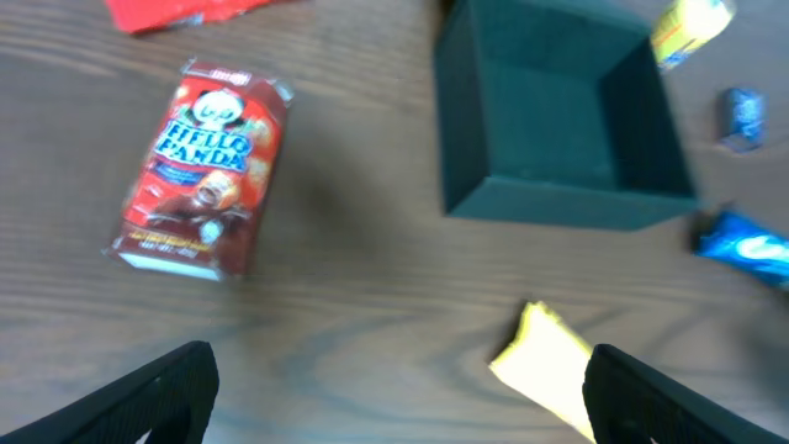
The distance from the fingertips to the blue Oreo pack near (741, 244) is 0.438 m.
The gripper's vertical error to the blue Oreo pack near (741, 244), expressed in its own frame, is 0.115 m down.
